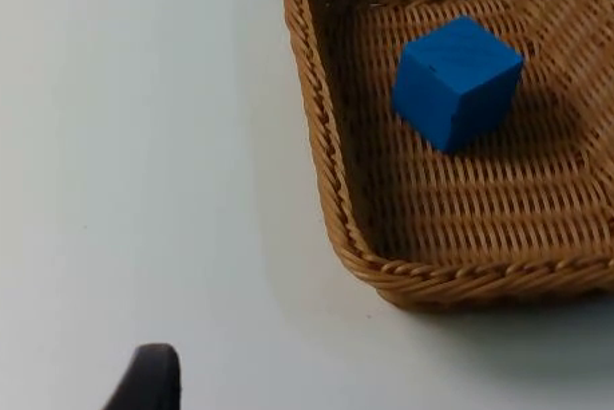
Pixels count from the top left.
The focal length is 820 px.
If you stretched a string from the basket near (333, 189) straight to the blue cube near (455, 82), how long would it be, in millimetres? 106 mm
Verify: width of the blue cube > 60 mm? Yes
